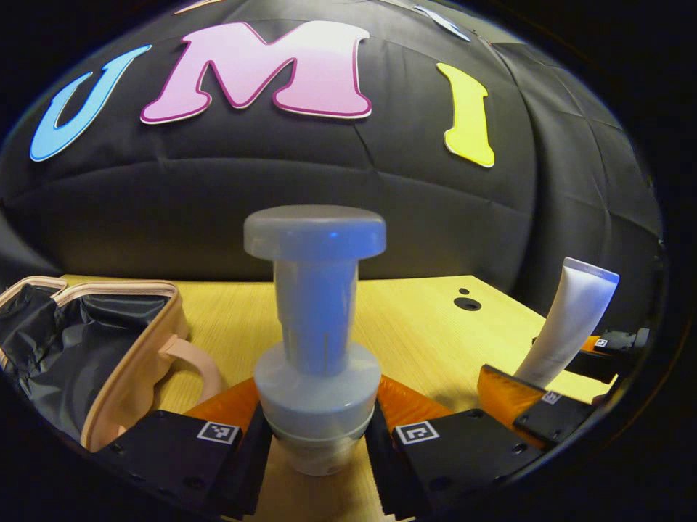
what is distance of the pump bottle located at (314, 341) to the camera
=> 68 millimeters
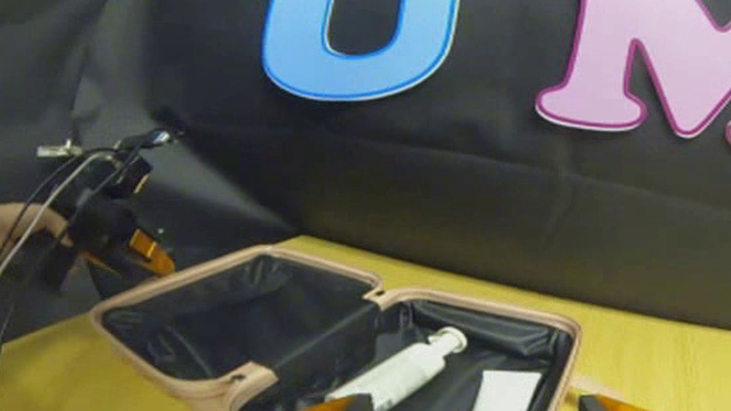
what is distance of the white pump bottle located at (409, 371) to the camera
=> 375 millimeters
